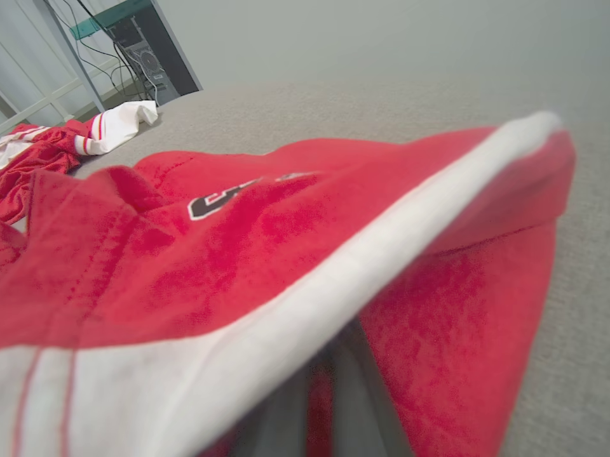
Question: How far is point column 194, row 51 from me, looking through this camera?
(A) 85.0 cm
(B) 129.0 cm
(C) 296.9 cm
(D) 195.7 cm
Answer: A

Question: How far is point column 450, row 65 from me, looking through this camera?
(A) 30.8 cm
(B) 51.9 cm
Answer: B

Question: How far is point column 520, row 18 from me, looking through this camera?
(A) 62.2 cm
(B) 42.9 cm
Answer: B

